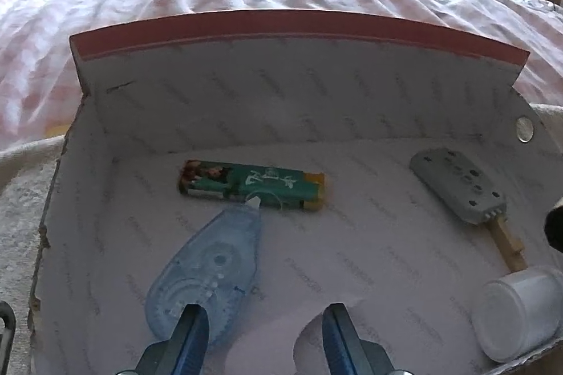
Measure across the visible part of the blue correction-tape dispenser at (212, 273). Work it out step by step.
Physical size ≈ 3.9 cm
Opposite edges: (173, 255), (250, 291)
Apparent size = √((250 - 173)² + (291 - 255)²) = 85 px
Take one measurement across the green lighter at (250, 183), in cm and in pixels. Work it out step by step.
Physical size ≈ 7.9 cm
Opposite edges: (180, 175), (324, 193)
Apparent size = √((324 - 180)² + (193 - 175)²) = 145 px
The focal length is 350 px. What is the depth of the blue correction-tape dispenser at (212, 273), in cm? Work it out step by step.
Depth = focal length × physical size / apparent size = 350 × 3.9 / 85 = 16.1 cm
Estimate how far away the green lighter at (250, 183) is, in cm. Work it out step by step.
Depth = focal length × physical size / apparent size = 350 × 7.9 / 145 = 19.1 cm
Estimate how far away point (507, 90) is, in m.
0.192
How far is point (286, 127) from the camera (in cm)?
21.2
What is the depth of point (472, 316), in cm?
15.3
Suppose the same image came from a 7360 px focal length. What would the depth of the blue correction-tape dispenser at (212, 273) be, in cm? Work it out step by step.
Depth = focal length × physical size / apparent size = 7360 × 3.9 / 85 = 337.7 cm
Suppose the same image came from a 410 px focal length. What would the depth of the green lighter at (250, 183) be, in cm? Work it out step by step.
Depth = focal length × physical size / apparent size = 410 × 7.9 / 145 = 22.3 cm
